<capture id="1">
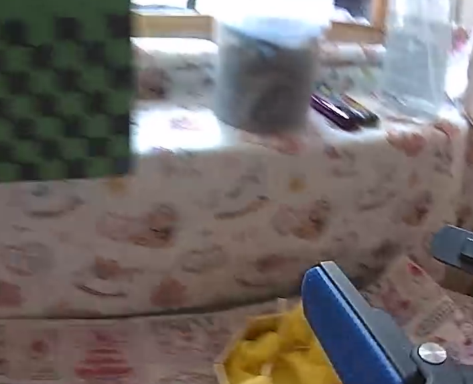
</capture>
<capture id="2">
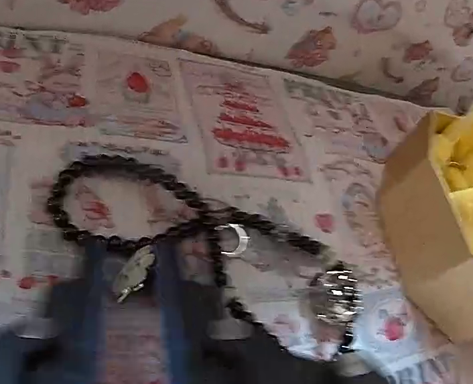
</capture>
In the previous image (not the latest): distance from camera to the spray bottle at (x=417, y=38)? It's roughly 0.350 meters from the lens.
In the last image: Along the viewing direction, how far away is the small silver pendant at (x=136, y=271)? Roughly 0.128 meters.
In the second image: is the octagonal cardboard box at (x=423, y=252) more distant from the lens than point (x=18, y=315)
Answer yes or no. Yes.
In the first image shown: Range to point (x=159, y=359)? Maybe 0.281 meters.
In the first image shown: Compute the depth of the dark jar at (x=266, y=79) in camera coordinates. Looks like 0.282 meters.
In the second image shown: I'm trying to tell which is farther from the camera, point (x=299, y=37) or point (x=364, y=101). The more distant is point (x=364, y=101).
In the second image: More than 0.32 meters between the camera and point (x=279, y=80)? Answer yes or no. No.
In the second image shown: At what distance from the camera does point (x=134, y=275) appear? Close to 0.127 meters.
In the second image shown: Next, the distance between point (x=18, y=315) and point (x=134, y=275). My estimate is 0.039 meters.
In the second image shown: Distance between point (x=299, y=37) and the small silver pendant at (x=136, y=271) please About 0.157 meters, straight-line.
